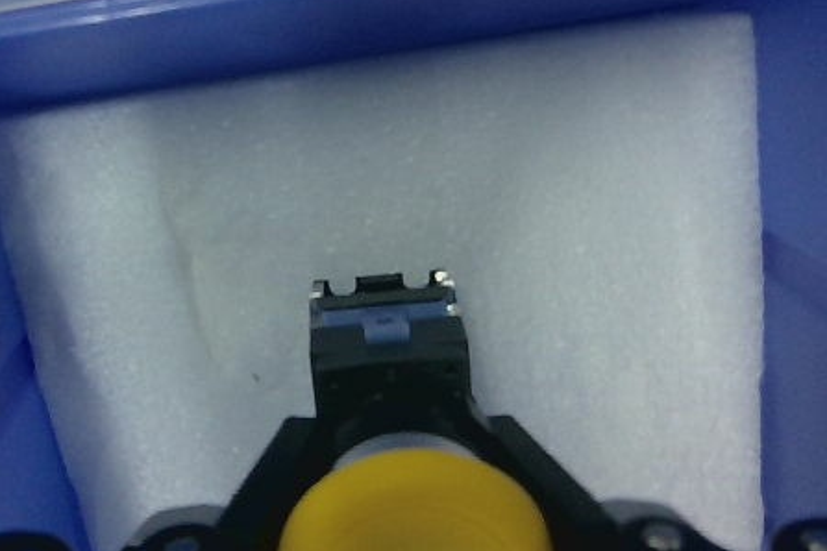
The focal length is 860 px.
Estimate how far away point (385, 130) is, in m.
0.187
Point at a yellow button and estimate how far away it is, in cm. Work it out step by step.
Position in the image: (415, 542)
Endpoints: (289, 516), (543, 516)
Apparent size = 543 - 289 = 254 px
Real size ≈ 3.3 cm
Depth = focal length * real size / apparent size = 860 * 3.3 / 254 = 11.2 cm
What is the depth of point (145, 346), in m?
0.196
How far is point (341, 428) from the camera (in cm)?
14.6
